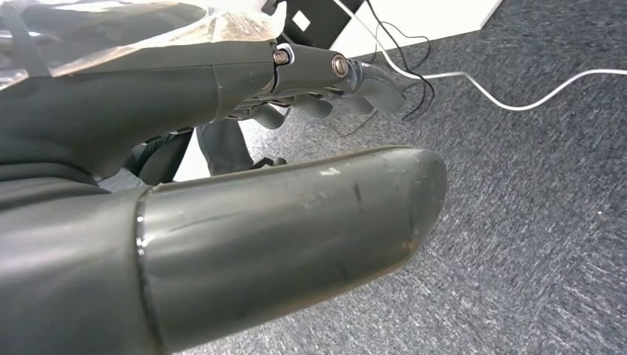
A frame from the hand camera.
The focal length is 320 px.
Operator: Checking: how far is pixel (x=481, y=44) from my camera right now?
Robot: 86.6 centimetres
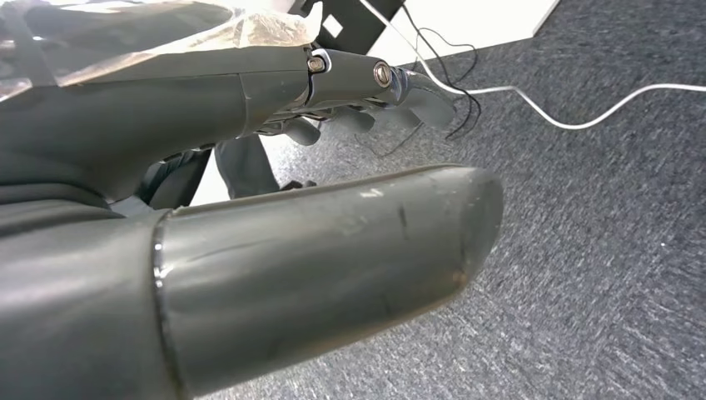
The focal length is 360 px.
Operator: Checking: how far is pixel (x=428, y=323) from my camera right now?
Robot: 68.9 centimetres
